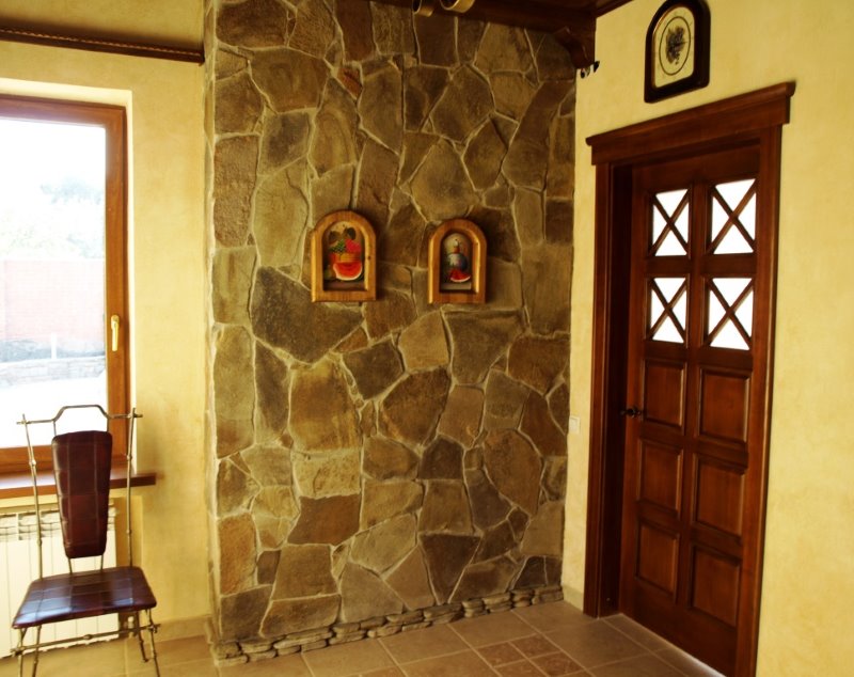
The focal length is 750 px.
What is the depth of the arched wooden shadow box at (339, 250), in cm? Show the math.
Opposite edges: (343, 210), (343, 302)
Real size: about 40.2 cm
Size in pixels = 302 - 210 = 92 px
Distance from the camera = focal length * real size / size in pixels = 750 * 40.2 / 92 = 327.7 cm
